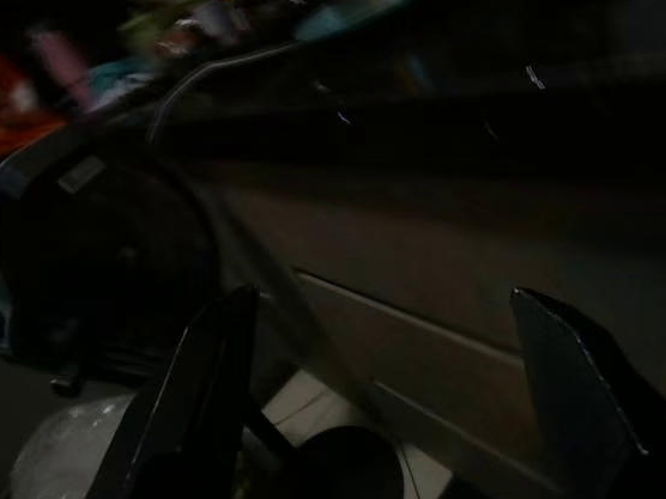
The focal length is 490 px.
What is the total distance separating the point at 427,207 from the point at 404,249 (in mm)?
69

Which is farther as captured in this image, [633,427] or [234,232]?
[234,232]

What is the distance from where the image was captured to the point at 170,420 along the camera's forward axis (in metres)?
0.07

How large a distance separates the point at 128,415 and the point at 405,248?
0.29 meters

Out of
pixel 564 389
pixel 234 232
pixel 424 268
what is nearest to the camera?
pixel 564 389

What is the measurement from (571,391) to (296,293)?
0.57 meters

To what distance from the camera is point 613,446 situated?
0.07m

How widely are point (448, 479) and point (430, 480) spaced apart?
0.110 ft

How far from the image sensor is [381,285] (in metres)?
0.44

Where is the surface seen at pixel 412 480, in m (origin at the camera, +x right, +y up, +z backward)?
(0.147, -0.425, -0.896)

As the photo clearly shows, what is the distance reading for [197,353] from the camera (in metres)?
0.08

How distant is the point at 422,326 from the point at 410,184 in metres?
0.19

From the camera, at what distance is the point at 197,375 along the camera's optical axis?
0.250ft

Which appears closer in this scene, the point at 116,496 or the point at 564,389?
the point at 116,496

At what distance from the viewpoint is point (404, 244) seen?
352 millimetres

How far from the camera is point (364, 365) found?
0.70m

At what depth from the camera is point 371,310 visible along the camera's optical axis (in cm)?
50.7

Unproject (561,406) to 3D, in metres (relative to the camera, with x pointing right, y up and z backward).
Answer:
(0.042, -0.029, -0.088)

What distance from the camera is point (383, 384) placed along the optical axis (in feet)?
2.31

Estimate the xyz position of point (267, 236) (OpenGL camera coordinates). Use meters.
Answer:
(-0.072, 0.015, -0.539)

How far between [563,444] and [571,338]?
0.02 metres

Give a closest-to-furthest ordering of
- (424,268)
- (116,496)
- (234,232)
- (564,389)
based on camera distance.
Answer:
1. (116,496)
2. (564,389)
3. (424,268)
4. (234,232)

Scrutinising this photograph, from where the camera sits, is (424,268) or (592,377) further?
(424,268)
